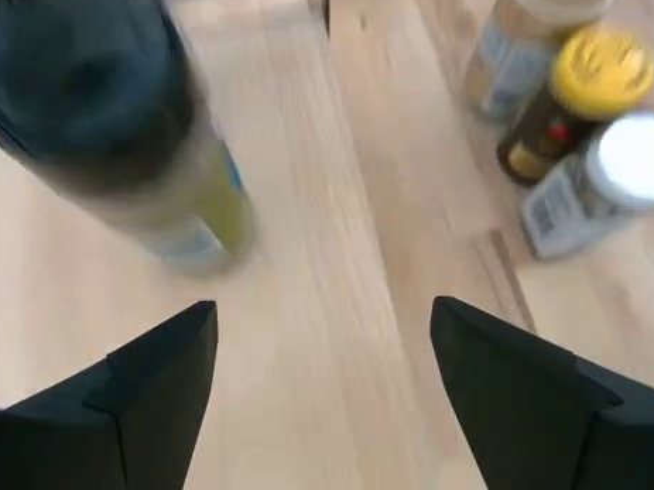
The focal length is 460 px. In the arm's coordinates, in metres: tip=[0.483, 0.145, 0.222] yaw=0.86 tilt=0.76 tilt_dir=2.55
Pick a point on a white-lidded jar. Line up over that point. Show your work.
White-lidded jar: at (634, 170)
Spot straight below the gripper: (338, 360)
Gap right in the image ≈ 0.148 m
Gap up in the image ≈ 0.092 m
Image right, in the arm's axes = (cos(yaw), sin(yaw)) = (cos(0.86), sin(0.86)) = (0.652, 0.758)
Image up, in the arm's axes = (-sin(yaw), cos(yaw)) = (-0.758, 0.652)
Move = gap right * image right + gap up * image up = 0.148 * (0.652, 0.758) + 0.092 * (-0.758, 0.652) = (0.027, 0.172) m
New position = tip + move = (0.483, 0.145) + (0.027, 0.172) = (0.510, 0.317) m
Distance to move = sqrt(0.027^2 + 0.172^2) = 0.174 m
Lined up to begin with (within 0.02 m)? 0.174 >= 0.02, so no
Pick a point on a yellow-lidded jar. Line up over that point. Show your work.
Yellow-lidded jar: at (598, 86)
Spot straight below the gripper: (338, 360)
Gap right in the image ≈ 0.141 m
Gap up in the image ≈ 0.140 m
Image right, in the arm's axes = (cos(yaw), sin(yaw)) = (cos(0.86), sin(0.86)) = (0.652, 0.758)
Image up, in the arm's axes = (-sin(yaw), cos(yaw)) = (-0.758, 0.652)
Move = gap right * image right + gap up * image up = 0.141 * (0.652, 0.758) + 0.140 * (-0.758, 0.652) = (-0.014, 0.198) m
New position = tip + move = (0.483, 0.145) + (-0.014, 0.198) = (0.469, 0.343) m
Distance to move = sqrt((-0.014)^2 + 0.198^2) = 0.198 m
Lined up to begin with (within 0.02 m)? 0.198 >= 0.02, so no
